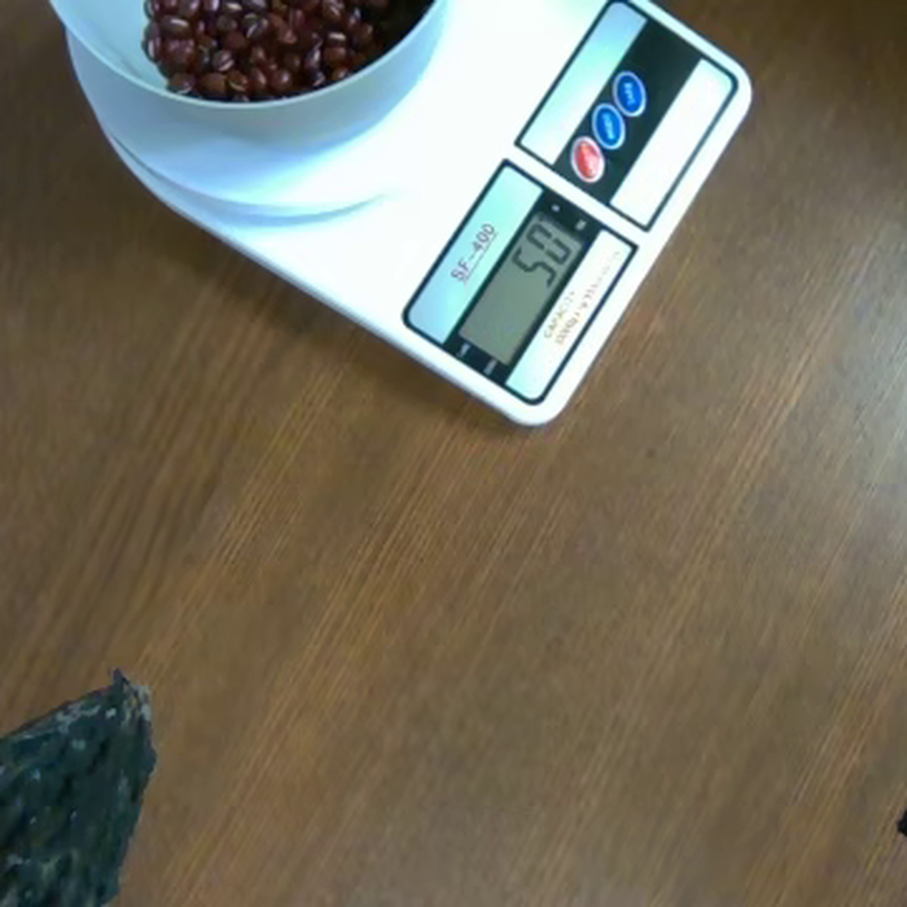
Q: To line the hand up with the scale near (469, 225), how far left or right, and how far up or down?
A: left: 25 mm, up: 20 mm
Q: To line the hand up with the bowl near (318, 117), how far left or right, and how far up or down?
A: left: 64 mm, up: 57 mm
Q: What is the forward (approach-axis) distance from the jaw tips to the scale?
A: roughly 213 mm
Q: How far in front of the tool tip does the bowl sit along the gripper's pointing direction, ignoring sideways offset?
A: roughly 179 mm
